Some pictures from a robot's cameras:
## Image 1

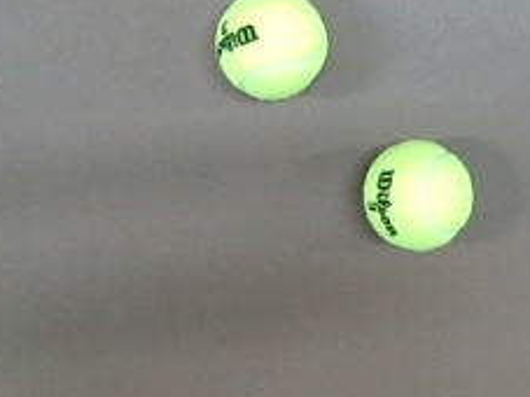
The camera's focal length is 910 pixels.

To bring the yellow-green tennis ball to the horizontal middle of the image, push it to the left.
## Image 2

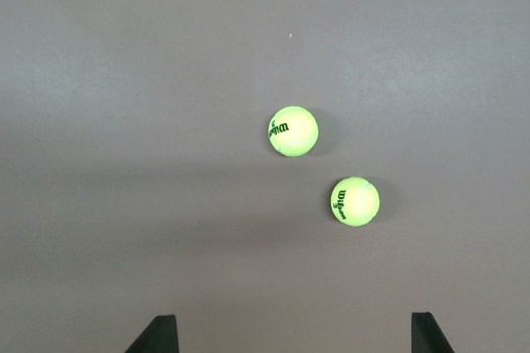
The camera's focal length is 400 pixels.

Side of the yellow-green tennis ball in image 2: right.
